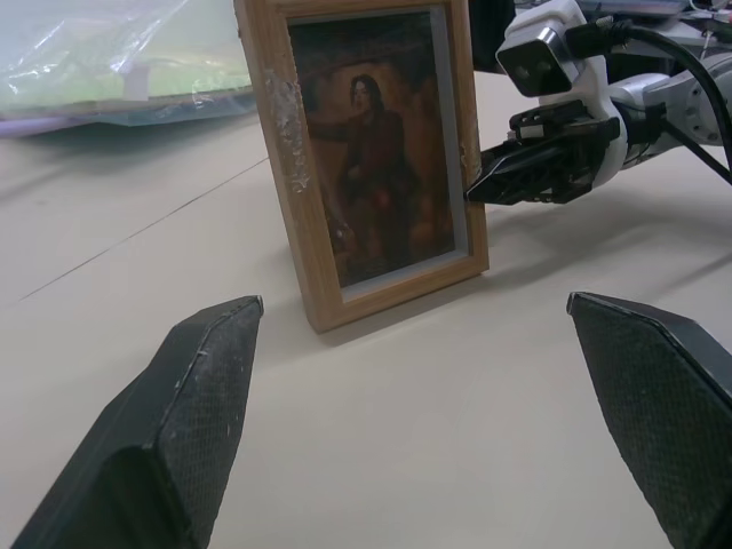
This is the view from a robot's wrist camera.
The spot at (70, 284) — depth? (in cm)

29.4

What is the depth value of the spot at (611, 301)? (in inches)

3.4

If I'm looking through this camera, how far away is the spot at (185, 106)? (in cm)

45.0

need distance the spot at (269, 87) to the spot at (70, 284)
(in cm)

19.9

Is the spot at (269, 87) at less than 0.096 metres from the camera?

no

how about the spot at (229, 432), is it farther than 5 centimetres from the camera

yes

